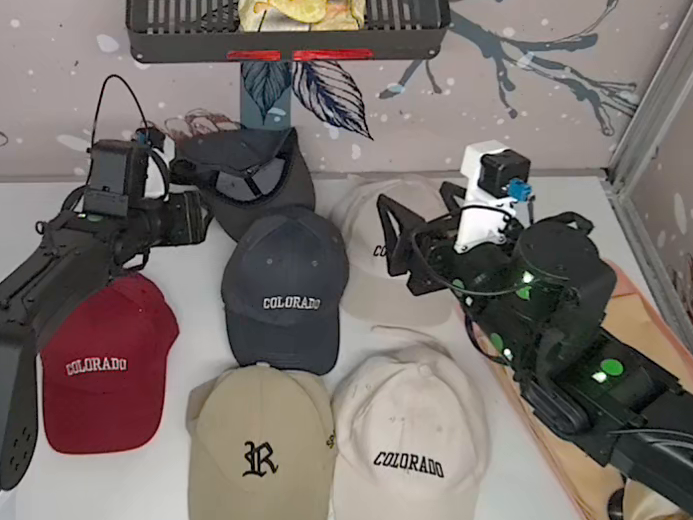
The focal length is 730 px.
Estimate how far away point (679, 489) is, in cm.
49.4
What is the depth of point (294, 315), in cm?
98.8
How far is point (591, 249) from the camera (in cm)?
53.4
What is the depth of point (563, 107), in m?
1.203
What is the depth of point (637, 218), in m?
1.232
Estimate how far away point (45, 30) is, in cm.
108.0
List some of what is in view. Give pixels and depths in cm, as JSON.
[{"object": "cream Colorado baseball cap", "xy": [413, 438], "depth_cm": 86.2}, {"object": "khaki baseball cap", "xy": [261, 437], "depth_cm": 85.8}]
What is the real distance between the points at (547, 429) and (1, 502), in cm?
42.3
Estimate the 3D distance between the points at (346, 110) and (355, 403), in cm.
51.2
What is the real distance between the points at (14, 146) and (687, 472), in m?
1.054
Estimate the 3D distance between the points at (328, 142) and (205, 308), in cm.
38.2
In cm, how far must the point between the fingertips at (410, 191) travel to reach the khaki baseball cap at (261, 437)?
34.5
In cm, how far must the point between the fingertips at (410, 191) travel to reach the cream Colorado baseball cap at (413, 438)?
32.0
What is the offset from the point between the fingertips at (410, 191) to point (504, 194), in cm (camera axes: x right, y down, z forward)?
4.3, 1.1, -13.8
